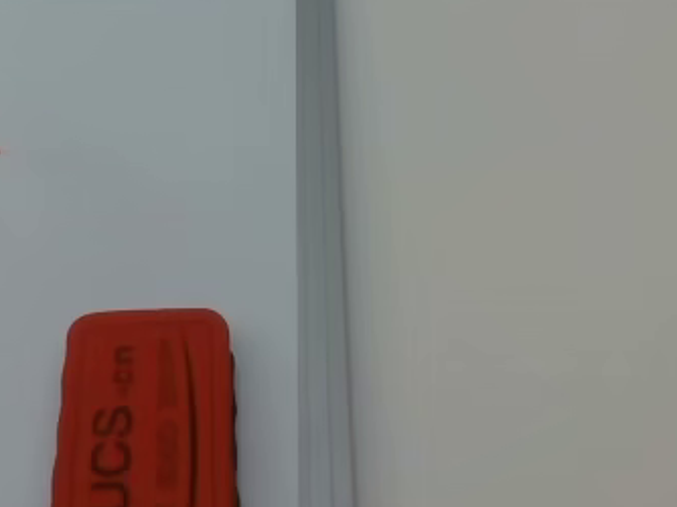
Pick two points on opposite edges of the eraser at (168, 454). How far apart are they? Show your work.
Physical size ≈ 5.5 cm
Endpoints: (57, 454), (236, 454)
Size in the image = 236 − 57 = 179 px
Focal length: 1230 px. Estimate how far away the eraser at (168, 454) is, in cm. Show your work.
Distance = focal length × physical size ÷ size in the image = 1230 × 5.5 ÷ 179 = 37.8 cm
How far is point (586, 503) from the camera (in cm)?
38.6
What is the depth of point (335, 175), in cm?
48.2
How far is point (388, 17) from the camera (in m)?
0.55
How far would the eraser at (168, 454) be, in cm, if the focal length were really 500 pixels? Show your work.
Distance = focal length × physical size ÷ size in the image = 500 × 5.5 ÷ 179 = 15.4 cm
